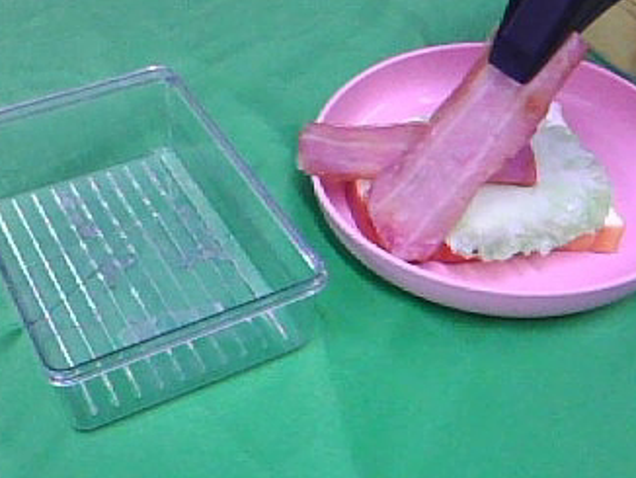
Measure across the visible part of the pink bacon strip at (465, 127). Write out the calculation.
Actual size ≈ 4.2 cm
Endpoints: (441, 107), (505, 161)
Size in the image = √((505 − 441)² + (161 − 107)²) = 84 px
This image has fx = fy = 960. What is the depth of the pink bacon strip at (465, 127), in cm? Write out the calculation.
Distance = focal length × actual size ÷ size in the image = 960 × 4.2 ÷ 84 = 48.0 cm
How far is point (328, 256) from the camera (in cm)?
50.9
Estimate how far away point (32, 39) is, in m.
0.644
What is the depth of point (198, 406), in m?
0.444
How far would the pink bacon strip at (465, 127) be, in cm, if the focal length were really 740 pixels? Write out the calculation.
Distance = focal length × actual size ÷ size in the image = 740 × 4.2 ÷ 84 = 37.0 cm
